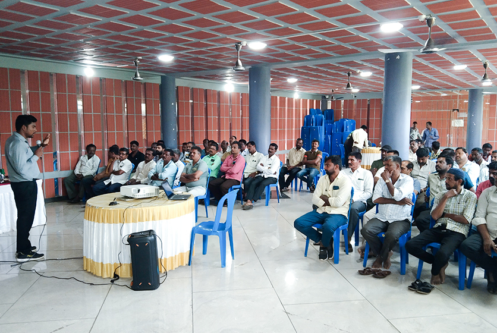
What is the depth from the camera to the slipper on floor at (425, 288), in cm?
380.1
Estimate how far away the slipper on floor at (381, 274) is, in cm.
421.5
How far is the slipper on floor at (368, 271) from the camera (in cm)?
428.5
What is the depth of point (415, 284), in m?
3.86
